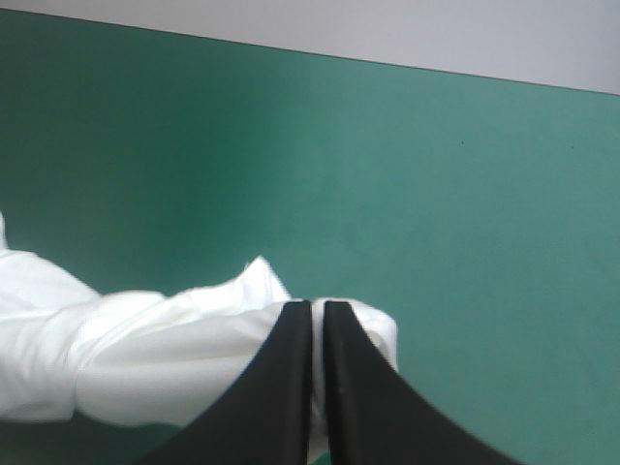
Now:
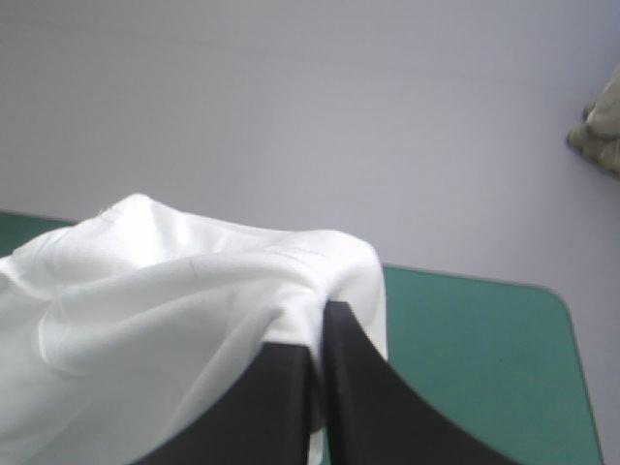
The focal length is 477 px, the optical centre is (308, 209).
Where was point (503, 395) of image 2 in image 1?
[562, 187]
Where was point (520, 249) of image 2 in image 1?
[592, 78]
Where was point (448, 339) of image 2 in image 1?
[515, 144]
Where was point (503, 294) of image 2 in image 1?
[571, 112]
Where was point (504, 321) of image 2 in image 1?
[569, 133]
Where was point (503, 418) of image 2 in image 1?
[560, 203]
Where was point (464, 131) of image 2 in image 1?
out of view
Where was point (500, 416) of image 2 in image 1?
[558, 201]
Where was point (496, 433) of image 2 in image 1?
[553, 213]
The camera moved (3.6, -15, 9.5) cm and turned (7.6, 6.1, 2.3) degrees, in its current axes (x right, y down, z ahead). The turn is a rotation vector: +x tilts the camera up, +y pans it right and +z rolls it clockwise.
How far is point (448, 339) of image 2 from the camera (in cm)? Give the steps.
In image 1: (515, 144)
Lens distortion: small
Without the rotation = (515, 144) rotated by (-7.6, -6.1, -2.3) degrees = (454, 202)
Shift in y = 202 - 339 = -137 px
Pixels from centre = 202 - 209 = -7 px
Depth = (focal length * move down - pixels from centre * move ahead) / shift = (477 * (-15) - (-7) * 9.5) / (-137) = (-7155 - (-66.5)) / (-137) = -7088.5 / (-137) = 51.7 cm
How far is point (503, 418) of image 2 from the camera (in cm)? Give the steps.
In image 1: (560, 203)
Lens distortion: small
Without the rotation = (560, 203) rotated by (-7.6, -6.1, -2.3) degrees = (500, 257)
Shift in y = 257 - 418 = -161 px
Pixels from centre = 257 - 209 = 48 px
Depth = (focal length * move down - pixels from centre * move ahead) / shift = (477 * (-15) - 48 * 9.5) / (-161) = (-7155 - 456) / (-161) = -7611 / (-161) = 47.3 cm
